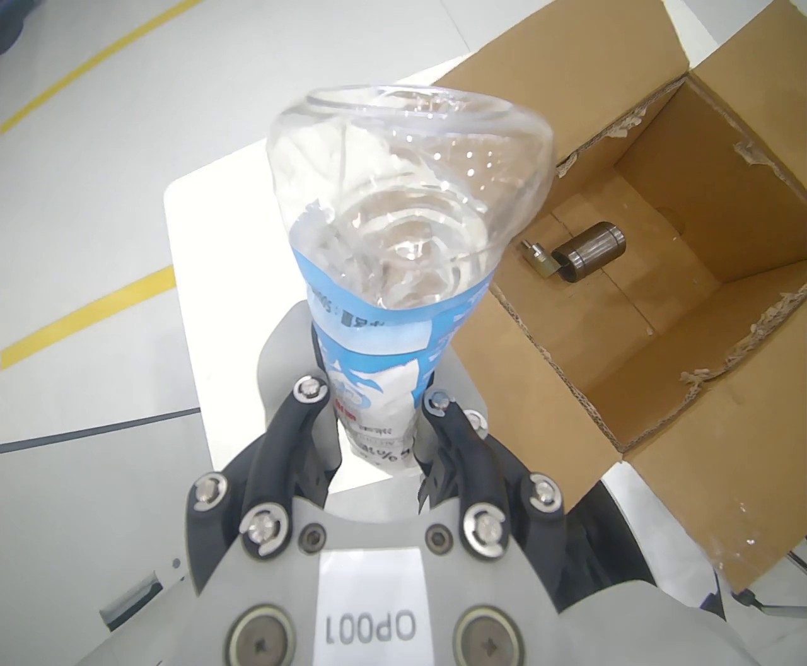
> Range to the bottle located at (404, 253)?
Maybe 75 mm.
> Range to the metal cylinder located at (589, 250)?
Maybe 361 mm.
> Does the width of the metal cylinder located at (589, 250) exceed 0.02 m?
Yes.
